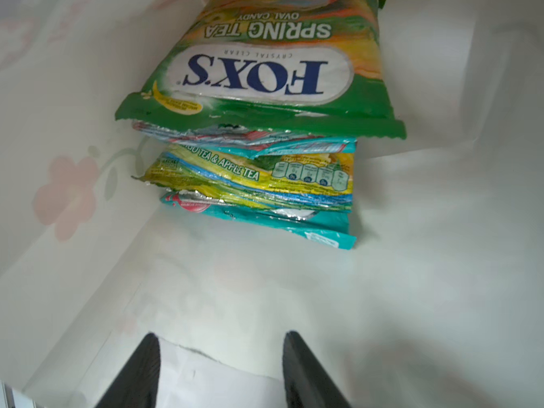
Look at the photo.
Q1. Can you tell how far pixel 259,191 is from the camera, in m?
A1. 0.173 m

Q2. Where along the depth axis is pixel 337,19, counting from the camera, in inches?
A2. 6.4 in

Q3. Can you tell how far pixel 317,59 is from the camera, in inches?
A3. 5.9 in

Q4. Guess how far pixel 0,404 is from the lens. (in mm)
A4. 224 mm

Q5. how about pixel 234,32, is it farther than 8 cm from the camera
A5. yes

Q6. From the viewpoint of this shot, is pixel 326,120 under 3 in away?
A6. no

